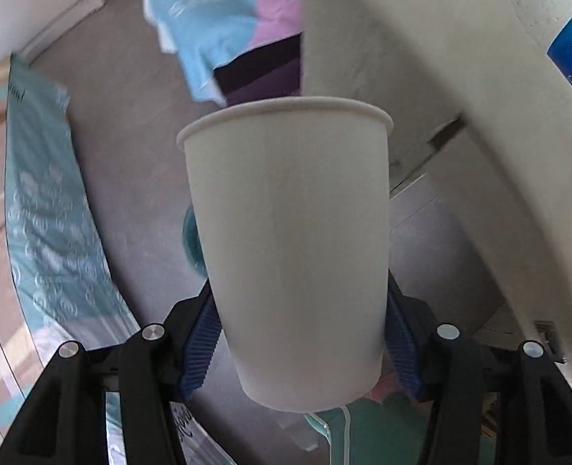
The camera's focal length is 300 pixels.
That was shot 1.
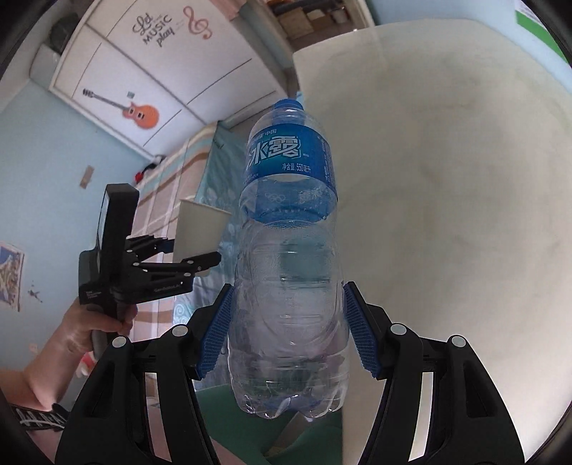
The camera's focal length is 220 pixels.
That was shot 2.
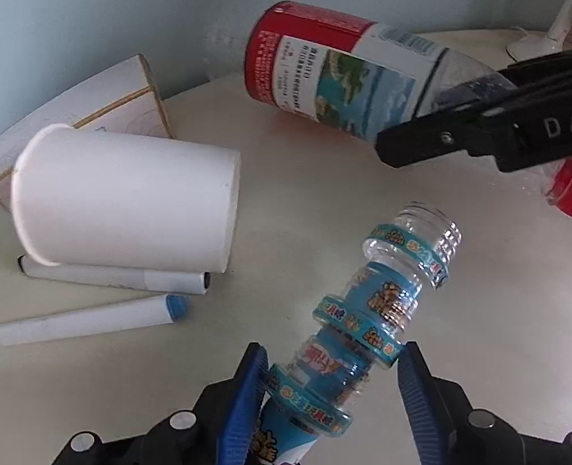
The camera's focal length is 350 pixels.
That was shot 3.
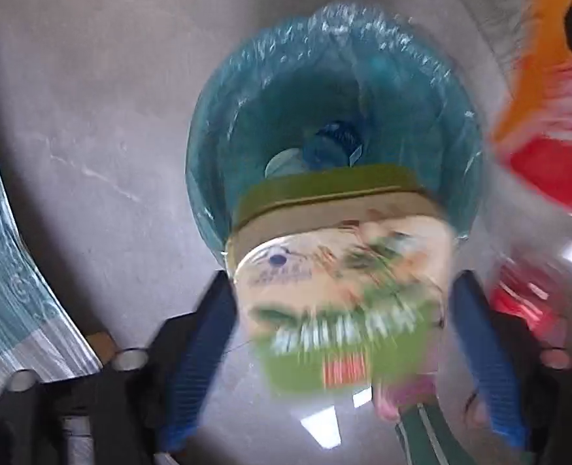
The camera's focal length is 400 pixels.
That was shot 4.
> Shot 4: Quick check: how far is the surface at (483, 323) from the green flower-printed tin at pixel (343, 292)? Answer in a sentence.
distance from the surface at (483, 323) to the green flower-printed tin at pixel (343, 292) is roughly 34mm
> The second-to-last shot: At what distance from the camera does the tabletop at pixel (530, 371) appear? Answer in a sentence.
The picture puts the tabletop at pixel (530, 371) at a depth of 148mm.
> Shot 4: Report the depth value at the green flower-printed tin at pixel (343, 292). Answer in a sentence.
The camera depth at the green flower-printed tin at pixel (343, 292) is 91mm.
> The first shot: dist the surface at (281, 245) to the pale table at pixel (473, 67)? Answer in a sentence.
As the crow flies, the surface at (281, 245) to the pale table at pixel (473, 67) is 196mm.
